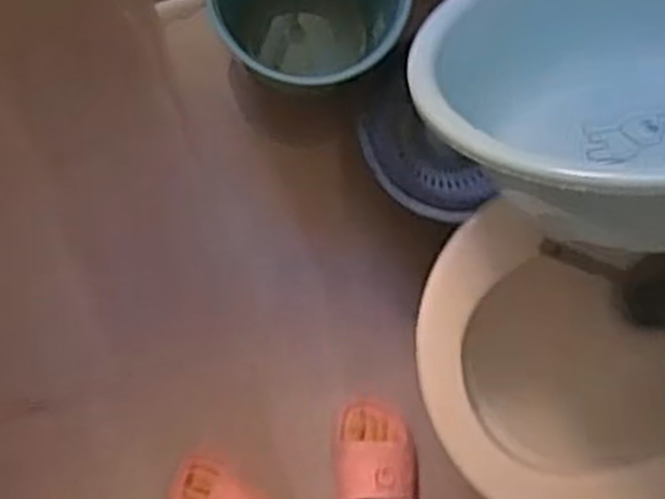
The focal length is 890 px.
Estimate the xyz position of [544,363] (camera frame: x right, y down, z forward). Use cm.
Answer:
(24.3, 12.6, 105.1)

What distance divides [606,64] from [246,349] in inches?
28.30

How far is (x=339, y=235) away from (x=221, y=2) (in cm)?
42.4

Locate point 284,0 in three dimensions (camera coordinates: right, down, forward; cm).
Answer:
(-6.9, -35.5, 123.3)

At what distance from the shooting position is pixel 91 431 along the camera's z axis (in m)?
1.321

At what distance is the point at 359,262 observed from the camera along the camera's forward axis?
132.8 centimetres

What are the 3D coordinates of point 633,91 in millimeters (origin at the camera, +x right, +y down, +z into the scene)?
(280, -147, 813)

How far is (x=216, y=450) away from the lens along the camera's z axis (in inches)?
51.78

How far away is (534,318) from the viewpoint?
1.060 meters

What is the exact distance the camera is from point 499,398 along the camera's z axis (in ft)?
3.381

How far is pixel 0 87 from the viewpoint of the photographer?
132.6 centimetres

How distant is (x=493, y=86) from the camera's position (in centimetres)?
84.2

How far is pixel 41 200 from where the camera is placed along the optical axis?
1.328 m

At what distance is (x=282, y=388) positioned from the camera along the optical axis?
132.7cm
